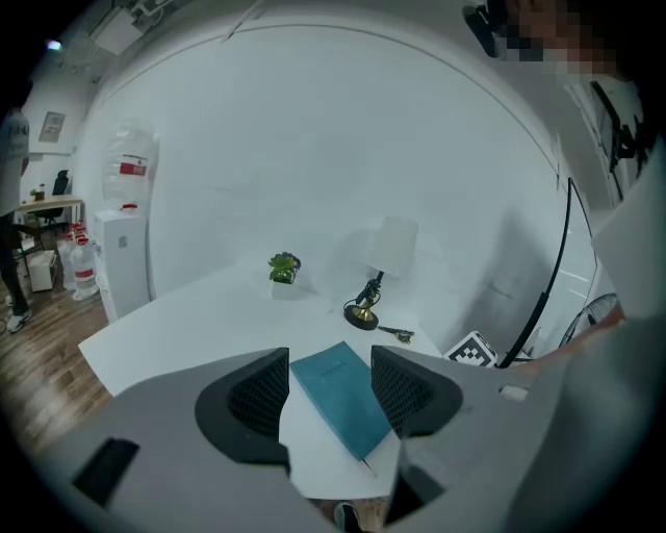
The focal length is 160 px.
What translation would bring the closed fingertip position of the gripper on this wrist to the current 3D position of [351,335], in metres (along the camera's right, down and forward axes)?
(0.049, 0.156, 0.341)

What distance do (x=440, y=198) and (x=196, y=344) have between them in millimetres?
898

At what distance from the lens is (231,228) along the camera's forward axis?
594mm

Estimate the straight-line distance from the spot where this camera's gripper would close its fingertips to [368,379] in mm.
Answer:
270

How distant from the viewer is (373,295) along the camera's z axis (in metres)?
0.54

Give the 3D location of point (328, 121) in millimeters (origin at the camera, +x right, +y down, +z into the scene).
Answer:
(-16, -569, 483)

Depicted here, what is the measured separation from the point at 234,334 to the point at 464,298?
0.96 m

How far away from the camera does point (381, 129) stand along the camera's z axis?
485 mm

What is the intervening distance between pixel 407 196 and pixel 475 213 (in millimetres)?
361

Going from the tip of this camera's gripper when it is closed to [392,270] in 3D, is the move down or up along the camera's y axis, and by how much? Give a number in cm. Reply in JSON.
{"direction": "up", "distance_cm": 4.3}

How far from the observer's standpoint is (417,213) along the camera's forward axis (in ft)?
1.85

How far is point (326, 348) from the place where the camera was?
0.37 metres

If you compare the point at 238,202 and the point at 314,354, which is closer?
the point at 314,354

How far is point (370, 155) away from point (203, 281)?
29.34 inches

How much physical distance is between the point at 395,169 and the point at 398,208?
6.16 inches

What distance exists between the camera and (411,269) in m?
0.62

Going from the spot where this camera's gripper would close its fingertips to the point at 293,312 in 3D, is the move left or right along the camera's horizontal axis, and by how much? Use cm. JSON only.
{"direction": "left", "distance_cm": 12.7}

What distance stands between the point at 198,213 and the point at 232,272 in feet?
1.16

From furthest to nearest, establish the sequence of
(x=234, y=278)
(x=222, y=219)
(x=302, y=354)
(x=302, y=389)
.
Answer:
(x=222, y=219)
(x=234, y=278)
(x=302, y=354)
(x=302, y=389)

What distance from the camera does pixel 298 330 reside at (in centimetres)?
40.1

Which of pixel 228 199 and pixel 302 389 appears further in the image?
pixel 228 199

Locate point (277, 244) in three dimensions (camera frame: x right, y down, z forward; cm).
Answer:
(-22.0, -9.1, 60.6)

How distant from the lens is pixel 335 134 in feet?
1.63

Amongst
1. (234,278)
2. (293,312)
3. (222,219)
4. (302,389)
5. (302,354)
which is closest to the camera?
(302,389)

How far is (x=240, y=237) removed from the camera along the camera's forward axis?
0.60 metres

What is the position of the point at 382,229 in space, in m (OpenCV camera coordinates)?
(0.157, -0.117, 0.471)
